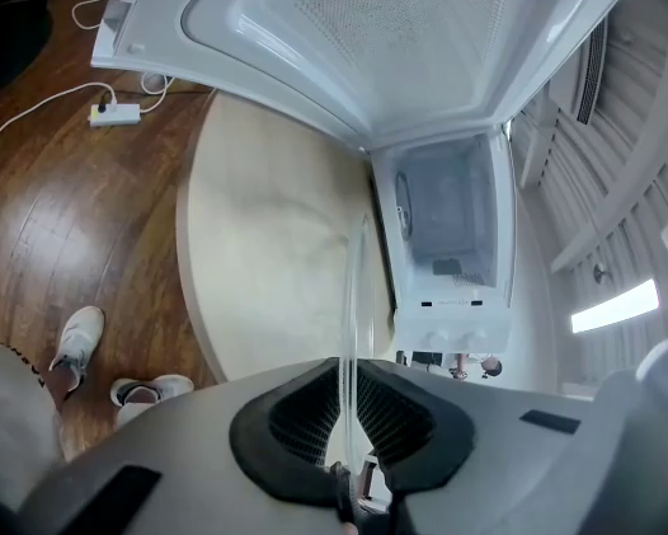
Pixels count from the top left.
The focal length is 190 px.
Please give distance of point (465, 198) from point (469, 243). Use cm. Answer: ~13 cm
How far is point (194, 388) from point (255, 281)? Use cm. Answer: ~90 cm
At what distance from the camera does point (306, 144) appear? Use cm. Answer: ~19 cm
What's the spatial distance between point (490, 370) and point (306, 144)? Use cm. Answer: ~318 cm
What's the depth to point (490, 370)? Use cm. Answer: ~195 cm
From the camera, how far is point (194, 388)? Use cm. Answer: ~64 cm
